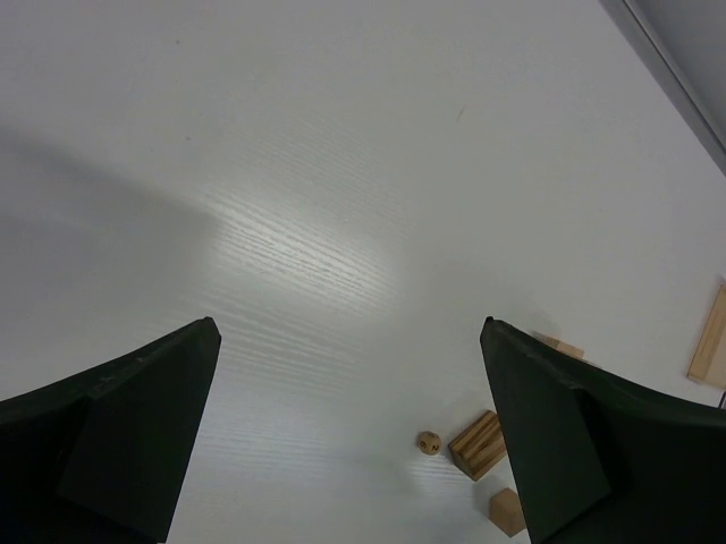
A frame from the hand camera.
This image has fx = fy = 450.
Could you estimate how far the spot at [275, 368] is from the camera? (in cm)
31.6 centimeters
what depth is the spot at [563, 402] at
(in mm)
87 millimeters
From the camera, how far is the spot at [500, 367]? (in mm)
126 millimeters
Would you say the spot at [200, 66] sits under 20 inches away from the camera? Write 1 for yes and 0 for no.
1
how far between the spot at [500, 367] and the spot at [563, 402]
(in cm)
4.0 centimeters
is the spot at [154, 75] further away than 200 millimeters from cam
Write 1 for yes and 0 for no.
1
